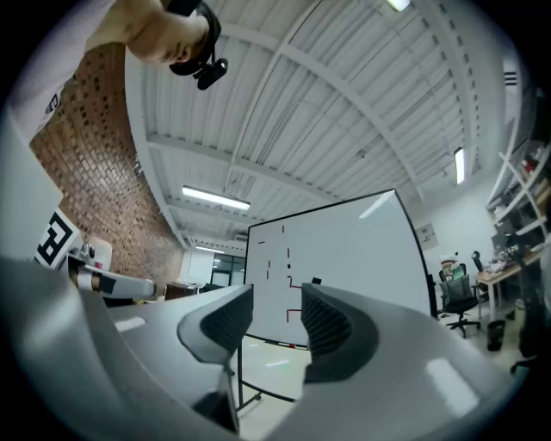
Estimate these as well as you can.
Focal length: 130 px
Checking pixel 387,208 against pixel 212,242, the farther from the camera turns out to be pixel 212,242.
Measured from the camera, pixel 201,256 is 3.71 metres away.
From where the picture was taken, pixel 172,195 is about 2.64 metres away.
